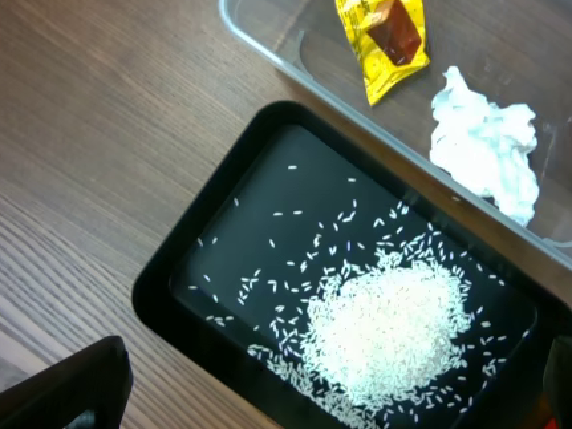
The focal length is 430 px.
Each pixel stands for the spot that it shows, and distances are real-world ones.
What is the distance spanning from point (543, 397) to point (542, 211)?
144 mm

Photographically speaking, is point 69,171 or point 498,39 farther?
point 69,171

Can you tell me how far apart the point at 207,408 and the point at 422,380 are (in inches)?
6.75

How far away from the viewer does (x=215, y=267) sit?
0.346 meters

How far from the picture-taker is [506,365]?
0.315 m

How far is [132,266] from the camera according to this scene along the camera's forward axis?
35.7cm

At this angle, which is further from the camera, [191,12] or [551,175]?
[191,12]

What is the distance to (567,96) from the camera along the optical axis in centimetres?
30.0

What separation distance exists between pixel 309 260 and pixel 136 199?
144 mm

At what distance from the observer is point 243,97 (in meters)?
0.337

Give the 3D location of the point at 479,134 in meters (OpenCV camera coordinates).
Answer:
(0.133, -0.055, 0.280)

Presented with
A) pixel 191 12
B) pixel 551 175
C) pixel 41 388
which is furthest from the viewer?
pixel 191 12

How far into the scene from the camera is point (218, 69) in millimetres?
339

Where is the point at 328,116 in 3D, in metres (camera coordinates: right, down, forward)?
(0.033, -0.074, 0.324)

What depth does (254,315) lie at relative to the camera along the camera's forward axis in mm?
343

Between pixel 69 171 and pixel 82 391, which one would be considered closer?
pixel 82 391

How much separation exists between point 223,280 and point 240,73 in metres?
0.161

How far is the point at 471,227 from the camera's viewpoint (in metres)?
0.315

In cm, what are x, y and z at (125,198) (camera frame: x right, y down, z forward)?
(-12.4, -1.3, 35.5)

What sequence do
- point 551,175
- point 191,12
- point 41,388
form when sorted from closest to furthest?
1. point 41,388
2. point 551,175
3. point 191,12

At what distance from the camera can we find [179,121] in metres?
0.345
